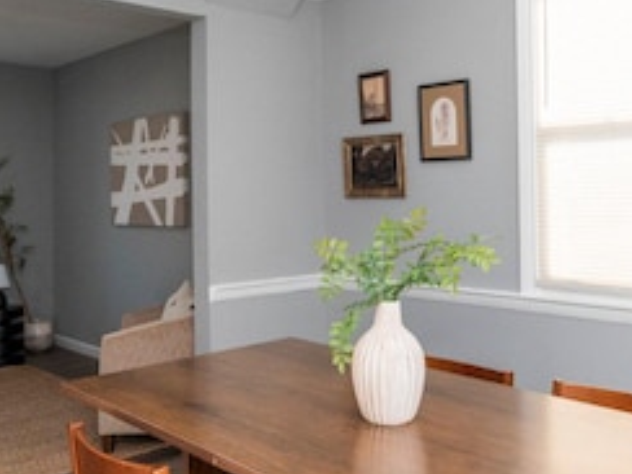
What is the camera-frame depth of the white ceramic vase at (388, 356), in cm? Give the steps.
Opposite edges: (389, 300), (389, 427)
Physical size across the view: about 30.3 cm
Size in pixels = 427 - 300 = 127 px
Focal length: about 710 px
Depth = focal length * physical size / size in pixels = 710 * 30.3 / 127 = 169.4 cm
